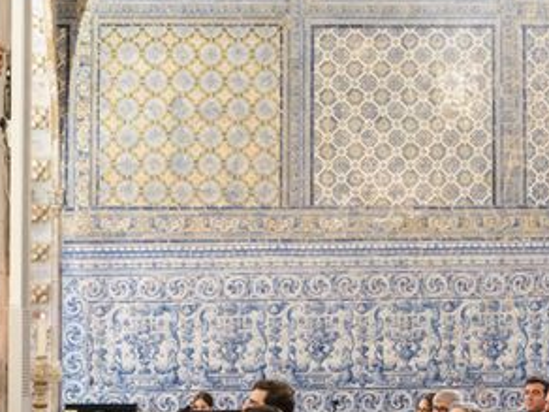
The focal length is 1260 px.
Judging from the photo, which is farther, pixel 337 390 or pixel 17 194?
pixel 337 390

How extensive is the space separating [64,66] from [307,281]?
12.3 ft

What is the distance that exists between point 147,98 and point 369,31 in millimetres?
2698

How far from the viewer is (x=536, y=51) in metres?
15.0

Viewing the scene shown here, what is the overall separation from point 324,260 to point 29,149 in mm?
6486

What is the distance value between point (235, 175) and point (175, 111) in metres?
1.02

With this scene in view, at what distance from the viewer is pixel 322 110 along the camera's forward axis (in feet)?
48.4

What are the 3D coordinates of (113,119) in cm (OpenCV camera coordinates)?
(-187, -100, 1464)

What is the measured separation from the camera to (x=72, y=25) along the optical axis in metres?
14.7

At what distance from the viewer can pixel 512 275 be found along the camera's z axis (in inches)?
574

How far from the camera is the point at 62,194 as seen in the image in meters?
14.4

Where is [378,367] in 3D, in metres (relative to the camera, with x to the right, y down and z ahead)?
(1.19, 1.84, 14.35)

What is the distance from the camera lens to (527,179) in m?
14.8

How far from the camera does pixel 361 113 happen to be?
14.8m

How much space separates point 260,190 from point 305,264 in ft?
3.26

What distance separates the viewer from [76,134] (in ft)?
47.9

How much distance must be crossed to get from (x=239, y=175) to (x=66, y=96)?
7.24ft

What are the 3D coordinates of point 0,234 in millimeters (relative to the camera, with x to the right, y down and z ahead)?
(-1953, 200, 8934)

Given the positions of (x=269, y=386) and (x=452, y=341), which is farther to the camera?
(x=452, y=341)

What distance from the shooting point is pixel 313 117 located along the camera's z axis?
14726mm

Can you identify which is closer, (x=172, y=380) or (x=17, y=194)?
(x=17, y=194)
